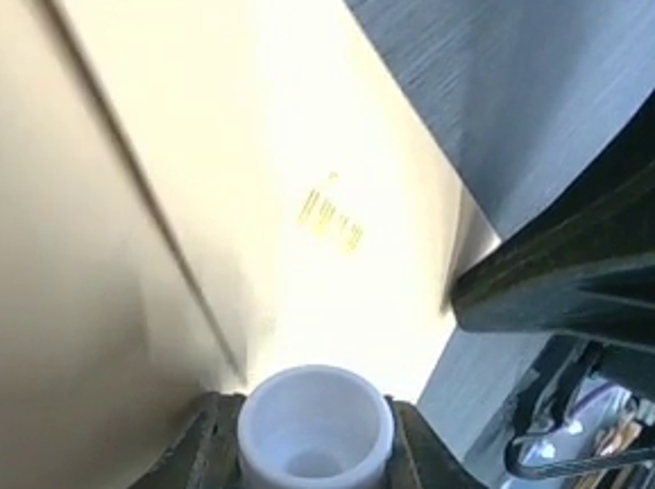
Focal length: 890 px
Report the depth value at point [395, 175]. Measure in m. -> It's about 0.174 m away.
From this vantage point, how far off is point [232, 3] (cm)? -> 10.9 cm from the camera.
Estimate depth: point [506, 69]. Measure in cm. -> It's 20.5 cm away.
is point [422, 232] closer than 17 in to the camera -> Yep.
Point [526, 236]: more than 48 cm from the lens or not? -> Nope.
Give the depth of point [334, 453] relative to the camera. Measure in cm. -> 11.5 cm from the camera.
